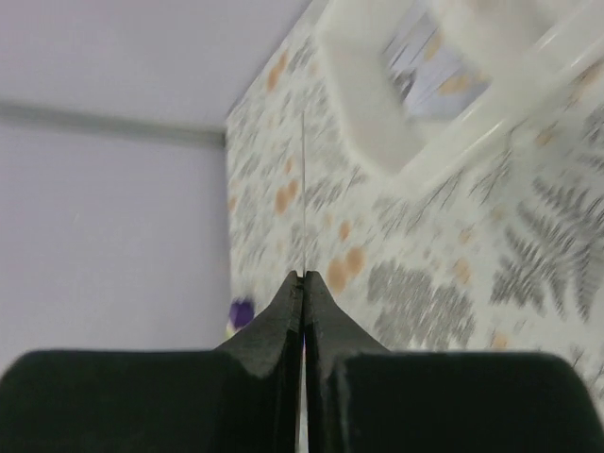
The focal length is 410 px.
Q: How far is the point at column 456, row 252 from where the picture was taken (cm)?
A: approx. 31.7 cm
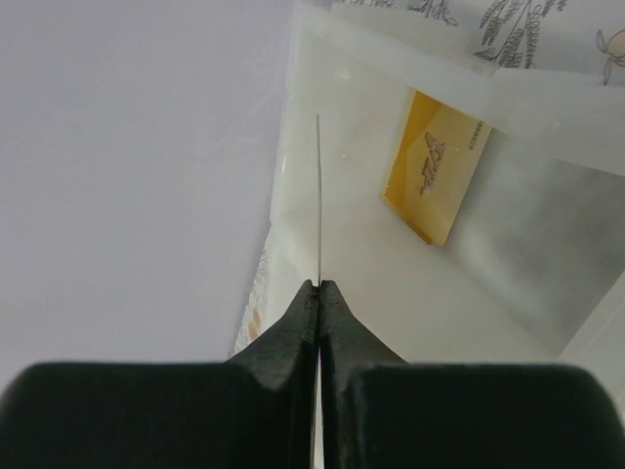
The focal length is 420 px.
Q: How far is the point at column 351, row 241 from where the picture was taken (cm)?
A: approx. 23.4 cm
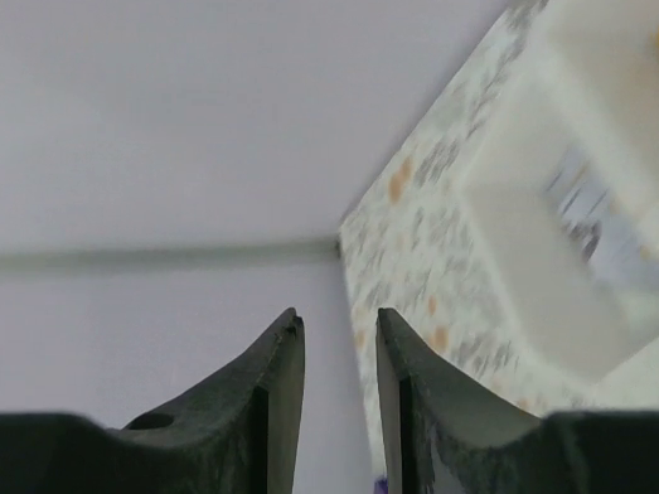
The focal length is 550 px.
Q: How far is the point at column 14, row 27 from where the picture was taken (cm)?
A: approx. 40.7 cm
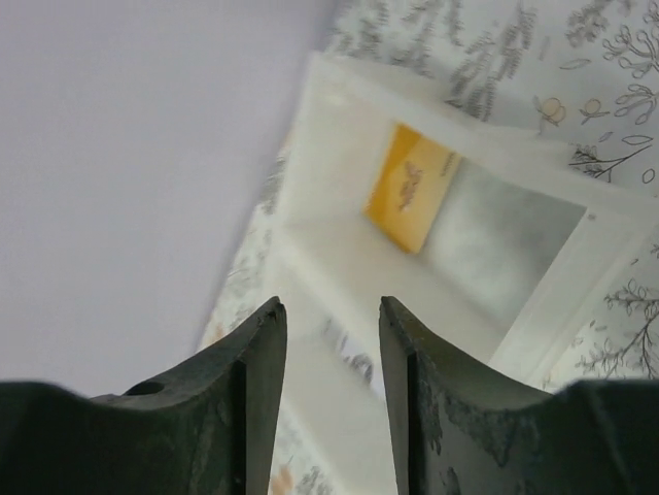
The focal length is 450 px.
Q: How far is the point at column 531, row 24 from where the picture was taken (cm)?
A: approx. 22.7 cm
